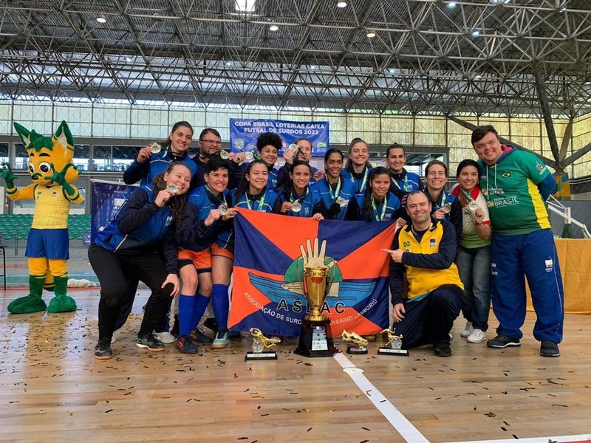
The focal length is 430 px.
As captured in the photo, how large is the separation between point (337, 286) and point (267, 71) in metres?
15.7

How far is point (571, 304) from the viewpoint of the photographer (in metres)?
5.20

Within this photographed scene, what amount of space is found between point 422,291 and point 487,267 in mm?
672

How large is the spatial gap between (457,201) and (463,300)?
840mm

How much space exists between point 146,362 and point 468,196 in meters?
2.80

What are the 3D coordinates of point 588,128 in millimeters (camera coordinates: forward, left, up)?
(22938, -15662, 4957)

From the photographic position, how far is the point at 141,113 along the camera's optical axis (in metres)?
21.2

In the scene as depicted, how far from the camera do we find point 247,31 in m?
15.4

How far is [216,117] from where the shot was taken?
21.6 metres

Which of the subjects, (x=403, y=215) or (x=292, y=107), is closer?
(x=403, y=215)

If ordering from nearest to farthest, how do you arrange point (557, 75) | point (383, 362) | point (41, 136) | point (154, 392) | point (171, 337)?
point (154, 392), point (383, 362), point (171, 337), point (41, 136), point (557, 75)

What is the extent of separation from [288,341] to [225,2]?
500 inches

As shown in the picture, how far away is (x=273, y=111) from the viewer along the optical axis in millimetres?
22047

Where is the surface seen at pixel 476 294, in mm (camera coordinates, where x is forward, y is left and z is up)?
(3566, -1508, -605)

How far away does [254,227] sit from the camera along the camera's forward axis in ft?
11.3

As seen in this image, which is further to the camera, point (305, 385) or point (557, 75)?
point (557, 75)

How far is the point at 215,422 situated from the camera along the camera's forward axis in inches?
77.1

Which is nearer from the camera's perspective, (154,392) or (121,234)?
(154,392)

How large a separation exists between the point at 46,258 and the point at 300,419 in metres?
4.22

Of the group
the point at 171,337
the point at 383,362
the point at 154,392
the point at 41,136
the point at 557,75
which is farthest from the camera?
the point at 557,75

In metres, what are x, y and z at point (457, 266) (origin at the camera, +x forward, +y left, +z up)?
(3.66, -1.38, -0.38)

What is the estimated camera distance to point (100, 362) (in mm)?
2957

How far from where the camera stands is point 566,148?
19.7 meters
